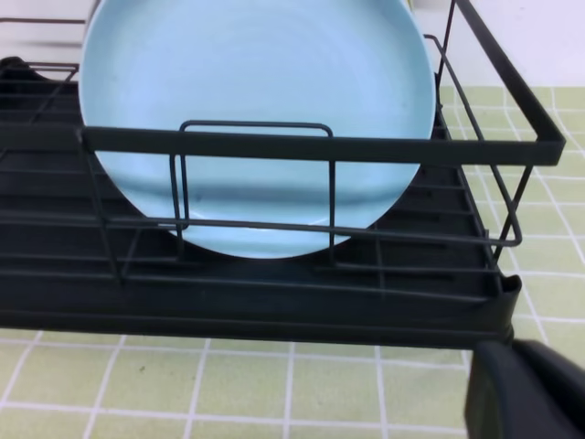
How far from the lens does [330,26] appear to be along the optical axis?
31.9 centimetres

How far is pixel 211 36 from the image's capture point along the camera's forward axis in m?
0.32

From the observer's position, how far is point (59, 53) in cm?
59.6

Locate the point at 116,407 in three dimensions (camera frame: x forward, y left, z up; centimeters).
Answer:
(30.4, 9.0, -9.3)

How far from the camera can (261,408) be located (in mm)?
304

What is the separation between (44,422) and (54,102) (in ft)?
1.09

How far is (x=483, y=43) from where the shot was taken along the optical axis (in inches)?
14.27

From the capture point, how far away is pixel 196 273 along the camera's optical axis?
1.176ft

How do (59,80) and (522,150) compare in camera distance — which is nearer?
(522,150)

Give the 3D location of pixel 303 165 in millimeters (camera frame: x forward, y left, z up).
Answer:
(361, -13, 46)

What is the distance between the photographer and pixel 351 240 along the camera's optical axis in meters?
0.39

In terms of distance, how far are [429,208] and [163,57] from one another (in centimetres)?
21.7

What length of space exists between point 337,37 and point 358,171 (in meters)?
0.08

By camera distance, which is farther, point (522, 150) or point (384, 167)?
point (384, 167)

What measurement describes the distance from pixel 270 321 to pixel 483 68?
0.43m

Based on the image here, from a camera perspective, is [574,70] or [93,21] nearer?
[93,21]

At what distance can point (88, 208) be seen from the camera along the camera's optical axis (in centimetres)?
41.2

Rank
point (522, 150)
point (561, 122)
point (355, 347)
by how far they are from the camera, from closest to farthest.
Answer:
1. point (522, 150)
2. point (355, 347)
3. point (561, 122)

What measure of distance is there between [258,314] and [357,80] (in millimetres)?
152

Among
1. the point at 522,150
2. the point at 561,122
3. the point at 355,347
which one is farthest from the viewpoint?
the point at 561,122

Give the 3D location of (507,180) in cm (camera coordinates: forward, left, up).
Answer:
(48.0, -19.3, 4.7)

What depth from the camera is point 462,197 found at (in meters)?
0.42
